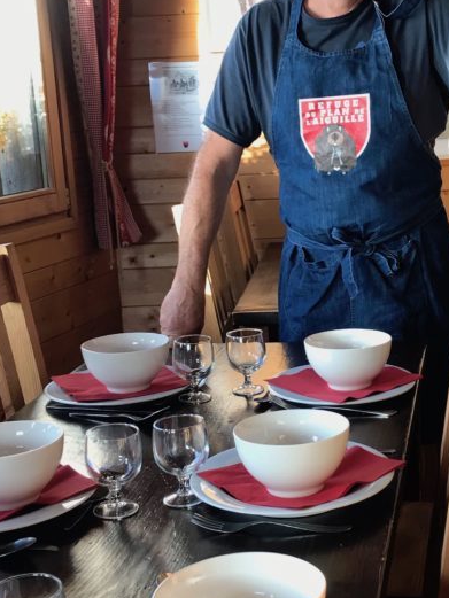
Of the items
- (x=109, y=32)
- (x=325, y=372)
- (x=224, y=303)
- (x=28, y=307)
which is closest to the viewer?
(x=325, y=372)

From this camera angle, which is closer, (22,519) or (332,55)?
(22,519)

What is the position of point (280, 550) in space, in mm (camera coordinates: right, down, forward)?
(67, 302, 1218)

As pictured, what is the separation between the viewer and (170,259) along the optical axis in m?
4.15

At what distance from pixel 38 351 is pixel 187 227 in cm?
49

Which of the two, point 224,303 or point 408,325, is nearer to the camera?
point 408,325

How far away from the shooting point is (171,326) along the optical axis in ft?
7.54

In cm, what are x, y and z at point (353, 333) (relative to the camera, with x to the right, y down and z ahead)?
(25, 7, 195)

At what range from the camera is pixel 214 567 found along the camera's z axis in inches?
39.5

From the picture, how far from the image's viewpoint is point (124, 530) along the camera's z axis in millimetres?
1333

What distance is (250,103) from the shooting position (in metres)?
2.55

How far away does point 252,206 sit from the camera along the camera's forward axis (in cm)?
410

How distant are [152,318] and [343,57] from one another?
2.03 meters

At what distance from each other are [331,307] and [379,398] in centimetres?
66

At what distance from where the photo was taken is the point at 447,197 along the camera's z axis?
12.9 feet

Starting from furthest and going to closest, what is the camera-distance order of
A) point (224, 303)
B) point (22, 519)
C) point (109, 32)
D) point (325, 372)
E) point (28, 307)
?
point (109, 32)
point (224, 303)
point (28, 307)
point (325, 372)
point (22, 519)

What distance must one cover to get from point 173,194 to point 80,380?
2.18 metres

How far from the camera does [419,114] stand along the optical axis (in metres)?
2.42

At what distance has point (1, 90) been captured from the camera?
363cm

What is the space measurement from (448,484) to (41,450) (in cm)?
59

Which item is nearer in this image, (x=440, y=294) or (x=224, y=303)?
(x=440, y=294)

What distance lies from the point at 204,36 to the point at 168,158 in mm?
488

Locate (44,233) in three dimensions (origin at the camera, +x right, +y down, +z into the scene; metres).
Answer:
(-0.63, -0.23, 3.71)
